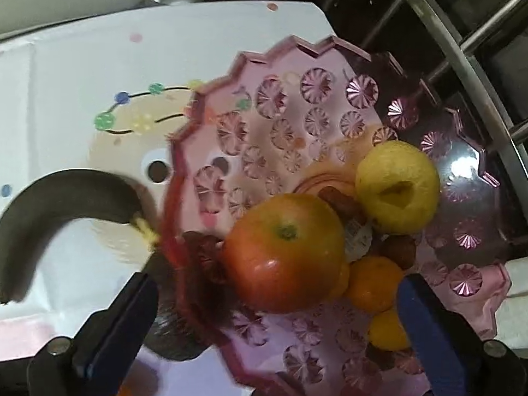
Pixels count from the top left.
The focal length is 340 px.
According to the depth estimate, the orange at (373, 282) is 8.6 inches from the camera.
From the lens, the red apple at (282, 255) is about 6.3 inches away.
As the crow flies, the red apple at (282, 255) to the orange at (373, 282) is 3.6 inches.
